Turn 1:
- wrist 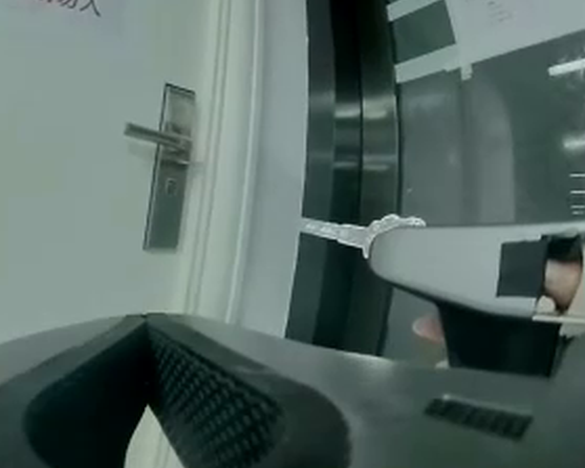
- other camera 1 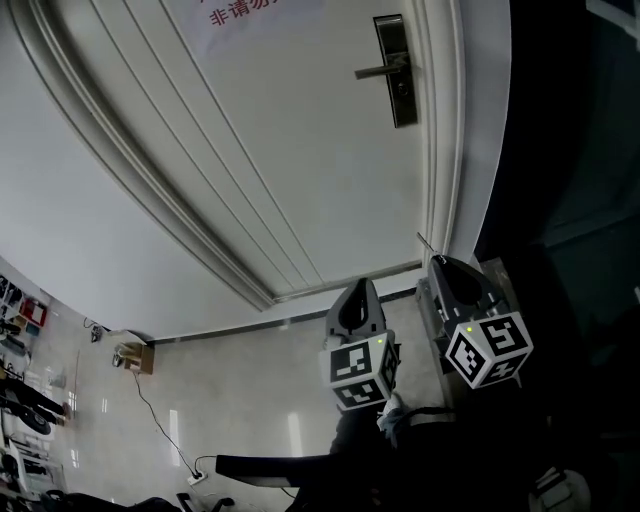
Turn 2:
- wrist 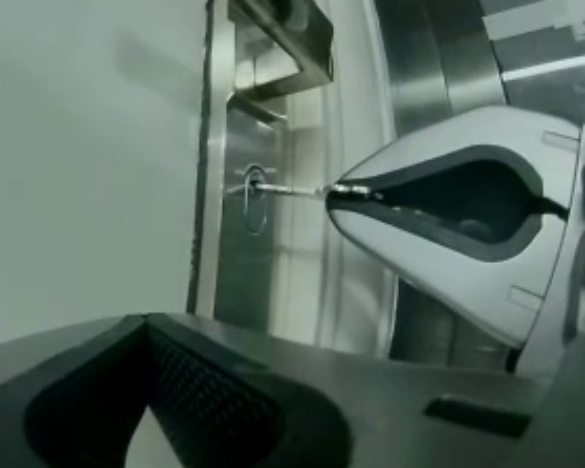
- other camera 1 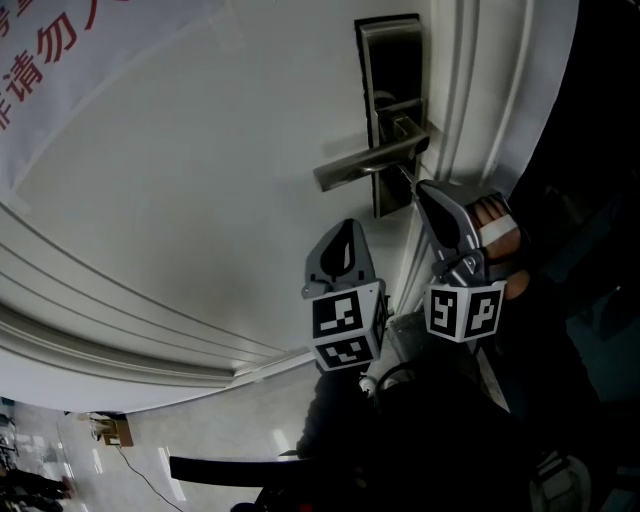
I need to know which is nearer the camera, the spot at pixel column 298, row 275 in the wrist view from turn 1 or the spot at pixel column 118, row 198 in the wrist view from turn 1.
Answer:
The spot at pixel column 118, row 198 in the wrist view from turn 1.
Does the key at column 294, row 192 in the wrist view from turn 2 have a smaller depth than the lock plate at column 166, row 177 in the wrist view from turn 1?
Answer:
Yep.
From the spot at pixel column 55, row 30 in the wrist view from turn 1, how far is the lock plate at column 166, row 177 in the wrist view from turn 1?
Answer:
35.9 cm.
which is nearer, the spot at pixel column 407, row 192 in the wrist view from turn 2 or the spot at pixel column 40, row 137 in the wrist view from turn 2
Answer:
The spot at pixel column 40, row 137 in the wrist view from turn 2.
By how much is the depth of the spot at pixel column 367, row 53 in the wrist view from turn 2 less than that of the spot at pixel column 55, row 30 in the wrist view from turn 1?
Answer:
8.8 cm.
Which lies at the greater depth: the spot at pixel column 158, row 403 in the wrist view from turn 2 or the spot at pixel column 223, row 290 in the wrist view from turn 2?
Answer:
The spot at pixel column 223, row 290 in the wrist view from turn 2.
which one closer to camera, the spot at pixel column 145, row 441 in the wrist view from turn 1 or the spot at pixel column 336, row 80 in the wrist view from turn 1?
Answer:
The spot at pixel column 145, row 441 in the wrist view from turn 1.
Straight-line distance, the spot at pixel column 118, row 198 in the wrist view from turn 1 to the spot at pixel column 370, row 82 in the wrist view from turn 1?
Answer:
69.3 cm.
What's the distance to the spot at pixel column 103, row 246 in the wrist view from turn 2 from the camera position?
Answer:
11.3 cm.
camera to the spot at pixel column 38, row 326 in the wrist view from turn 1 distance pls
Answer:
42.8 cm.
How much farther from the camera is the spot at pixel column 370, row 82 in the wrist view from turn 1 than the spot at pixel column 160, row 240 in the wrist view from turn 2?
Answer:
68.3 cm.
